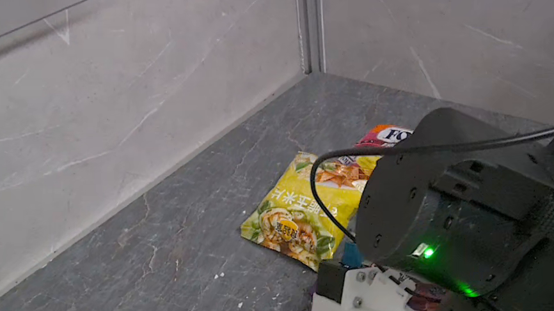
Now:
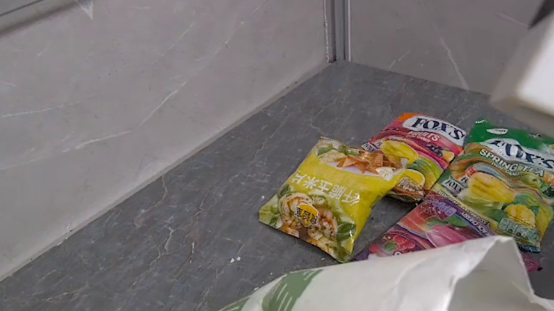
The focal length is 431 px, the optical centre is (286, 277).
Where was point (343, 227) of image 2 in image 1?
[322, 241]
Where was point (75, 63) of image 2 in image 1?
[53, 88]
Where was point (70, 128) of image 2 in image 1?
[50, 152]
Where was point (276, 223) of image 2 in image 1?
[258, 238]
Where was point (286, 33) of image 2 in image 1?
[262, 47]
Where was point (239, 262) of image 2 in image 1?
[223, 278]
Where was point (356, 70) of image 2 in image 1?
[331, 81]
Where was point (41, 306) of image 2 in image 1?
out of view
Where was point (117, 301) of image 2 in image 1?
out of view
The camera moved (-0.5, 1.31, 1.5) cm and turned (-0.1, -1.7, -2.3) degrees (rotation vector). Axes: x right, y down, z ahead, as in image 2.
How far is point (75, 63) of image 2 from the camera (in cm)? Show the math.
Match in image 1: (53, 88)
Lens distortion: small, but non-square pixels can throw off triangulation
Estimated depth ≈ 51.5 cm
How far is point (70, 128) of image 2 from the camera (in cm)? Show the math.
Match in image 1: (50, 152)
Lens distortion: small, but non-square pixels can throw off triangulation
Estimated depth ≈ 53.8 cm
